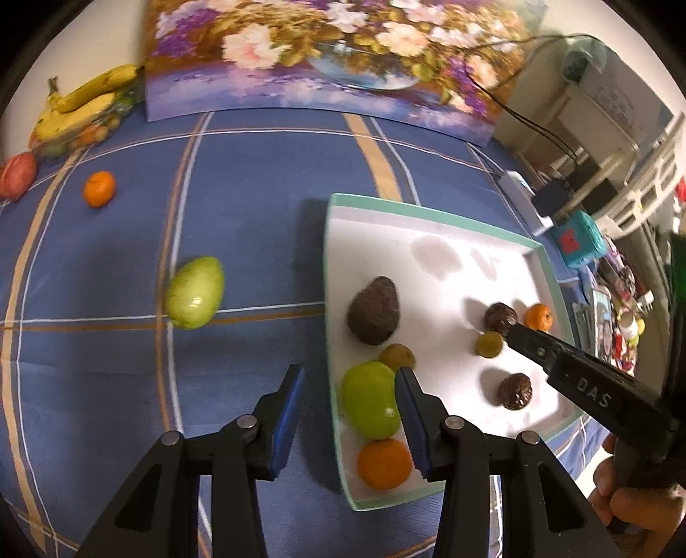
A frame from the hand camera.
Q1. What's the z-distance of the placed green apple @ (369,406) from the camera (mm)? No need to be exact.
A1. 141 millimetres.

Q2. Work out which of the small brownish fruit @ (397,356) and the white tray @ (429,215) is closer to the camera.
A2. The small brownish fruit.

Q3. Can you tell me whether the spot at pixel (269,250) or the loose green pear-shaped fruit @ (195,292) is closer to the camera?
A3. The loose green pear-shaped fruit @ (195,292).

Q4. The spot at pixel (153,321) — depth (mm)? No need to be exact.
A4. 154 millimetres.

